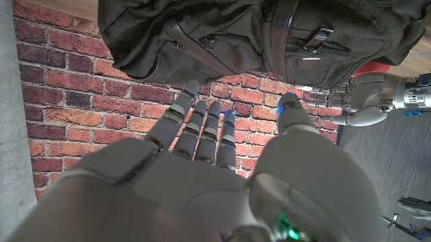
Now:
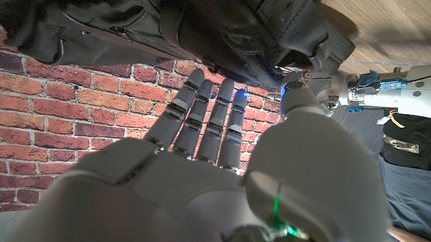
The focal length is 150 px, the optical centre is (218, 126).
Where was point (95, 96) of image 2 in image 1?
[143, 123]
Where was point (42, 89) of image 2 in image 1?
[101, 121]
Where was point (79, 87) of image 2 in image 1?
[130, 117]
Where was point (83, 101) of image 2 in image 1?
[132, 129]
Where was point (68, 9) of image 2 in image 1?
[183, 20]
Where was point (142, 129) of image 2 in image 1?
hidden
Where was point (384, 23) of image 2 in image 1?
out of view
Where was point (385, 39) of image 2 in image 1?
out of view
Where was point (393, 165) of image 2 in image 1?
out of view
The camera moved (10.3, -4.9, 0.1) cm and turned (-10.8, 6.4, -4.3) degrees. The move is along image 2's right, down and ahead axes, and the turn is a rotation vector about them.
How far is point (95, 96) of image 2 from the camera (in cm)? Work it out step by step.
Match in image 1: (143, 123)
Lens distortion: small
Corrected for the turn = (143, 123) rotated by (10.8, -6.4, 4.3) degrees = (120, 86)
Parallax in x = 120 - 95 = 25 px
Pixels from centre = 120 - 218 = -98 px
Depth = (focal length * move right - pixels from centre * move ahead) / parallax = (150 * 10.3 - (-98) * 0.1) / 25 = (1545 - (-9.8)) / 25 = 1554.8 / 25 = 62.2 cm
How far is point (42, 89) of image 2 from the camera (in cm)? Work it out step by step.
Match in image 1: (101, 121)
Lens distortion: small
Corrected for the turn = (101, 121) rotated by (10.8, -6.4, 4.3) degrees = (69, 79)
Parallax in x = 69 - 42 = 27 px
Pixels from centre = 69 - 218 = -149 px
Depth = (focal length * move right - pixels from centre * move ahead) / parallax = (150 * 10.3 - (-149) * 0.1) / 27 = (1545 - (-14.9)) / 27 = 1559.9 / 27 = 57.8 cm
